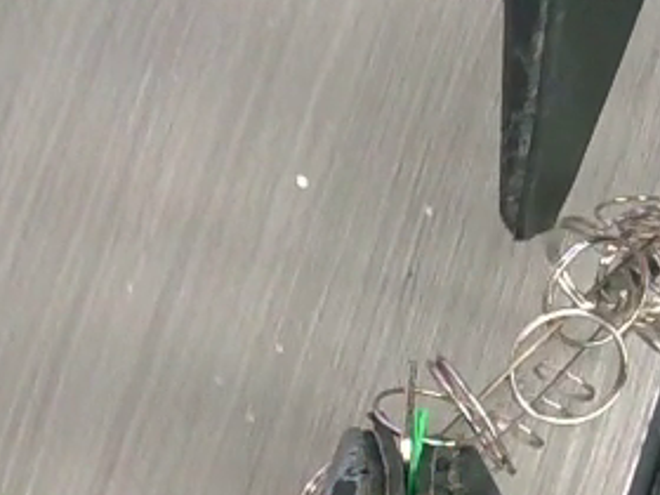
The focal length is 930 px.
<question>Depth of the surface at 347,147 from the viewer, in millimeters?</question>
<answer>453 mm</answer>
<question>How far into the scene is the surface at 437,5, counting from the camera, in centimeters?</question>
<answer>46.2 cm</answer>
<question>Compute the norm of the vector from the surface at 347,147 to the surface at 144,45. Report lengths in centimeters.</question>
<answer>11.5 cm</answer>
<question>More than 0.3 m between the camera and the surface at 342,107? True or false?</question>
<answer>true</answer>
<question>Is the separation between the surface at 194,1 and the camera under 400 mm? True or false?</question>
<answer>false</answer>
